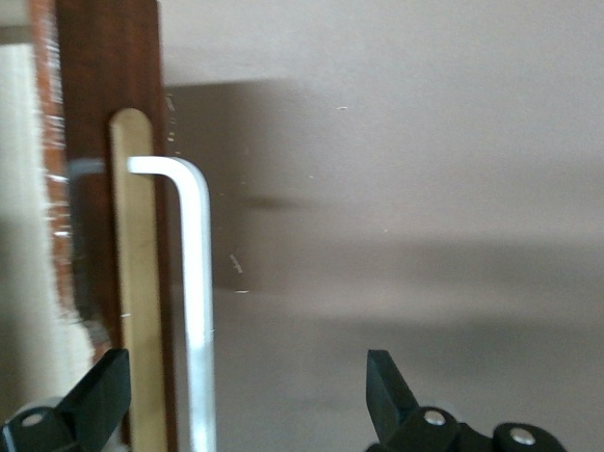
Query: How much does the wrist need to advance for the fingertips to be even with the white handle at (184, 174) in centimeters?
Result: 1.3
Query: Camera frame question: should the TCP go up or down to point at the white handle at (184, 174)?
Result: up
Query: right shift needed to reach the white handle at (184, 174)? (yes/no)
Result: no
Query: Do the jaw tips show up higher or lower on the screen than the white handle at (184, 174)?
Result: lower
